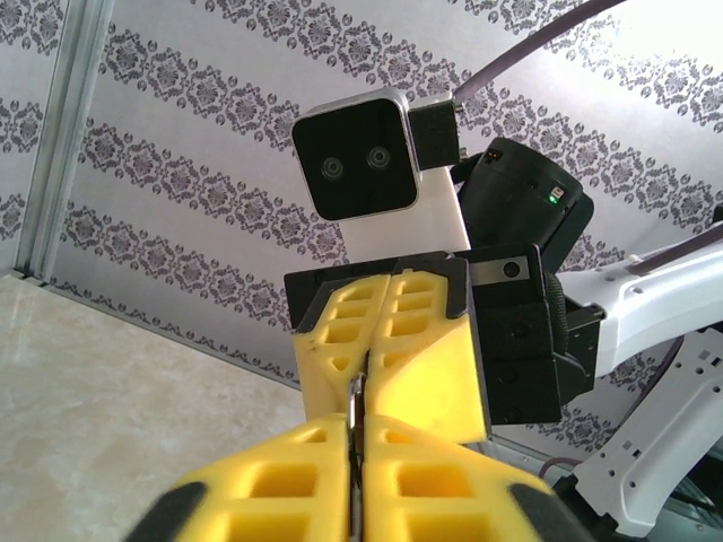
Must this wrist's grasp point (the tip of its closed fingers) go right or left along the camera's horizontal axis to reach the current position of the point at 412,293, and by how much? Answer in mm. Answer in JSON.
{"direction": "right", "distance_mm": 18}

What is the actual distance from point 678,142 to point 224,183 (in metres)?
0.661

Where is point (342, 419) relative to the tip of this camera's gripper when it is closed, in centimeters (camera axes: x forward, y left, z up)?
(-0.7, 0.3, 0.6)

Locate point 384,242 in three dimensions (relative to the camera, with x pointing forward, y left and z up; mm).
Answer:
(188, -13, 14)

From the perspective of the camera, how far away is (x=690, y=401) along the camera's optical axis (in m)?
0.381

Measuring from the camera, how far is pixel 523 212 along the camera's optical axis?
0.226 metres

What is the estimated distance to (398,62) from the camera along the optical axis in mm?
610

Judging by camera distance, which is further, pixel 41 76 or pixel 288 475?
pixel 41 76

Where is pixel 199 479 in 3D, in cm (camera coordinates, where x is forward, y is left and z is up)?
(6.6, 2.3, -3.0)

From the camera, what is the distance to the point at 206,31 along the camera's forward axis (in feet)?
1.997

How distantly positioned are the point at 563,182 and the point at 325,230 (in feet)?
1.585

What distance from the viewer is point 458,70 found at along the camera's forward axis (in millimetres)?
610

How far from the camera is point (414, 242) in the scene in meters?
0.187

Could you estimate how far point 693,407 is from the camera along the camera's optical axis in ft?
1.245

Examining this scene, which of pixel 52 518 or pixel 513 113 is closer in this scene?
pixel 52 518

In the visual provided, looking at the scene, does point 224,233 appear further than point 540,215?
Yes

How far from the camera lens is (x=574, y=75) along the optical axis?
0.606 metres

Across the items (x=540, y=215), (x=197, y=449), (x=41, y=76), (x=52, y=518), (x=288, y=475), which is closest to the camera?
(x=288, y=475)

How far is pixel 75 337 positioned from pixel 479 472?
62.4 cm

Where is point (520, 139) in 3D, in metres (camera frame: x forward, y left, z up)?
(0.633, -0.238, 0.194)

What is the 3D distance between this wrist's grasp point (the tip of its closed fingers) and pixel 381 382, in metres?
0.014

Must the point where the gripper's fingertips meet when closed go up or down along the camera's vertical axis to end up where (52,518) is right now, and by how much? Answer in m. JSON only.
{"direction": "down", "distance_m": 0.163}

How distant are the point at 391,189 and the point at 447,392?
8.3 centimetres

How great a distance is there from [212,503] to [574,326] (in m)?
0.255

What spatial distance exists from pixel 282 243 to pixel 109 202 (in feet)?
0.908

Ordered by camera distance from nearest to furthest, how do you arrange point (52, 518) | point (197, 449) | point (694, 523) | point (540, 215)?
point (540, 215) → point (52, 518) → point (197, 449) → point (694, 523)

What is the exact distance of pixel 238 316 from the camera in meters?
0.728
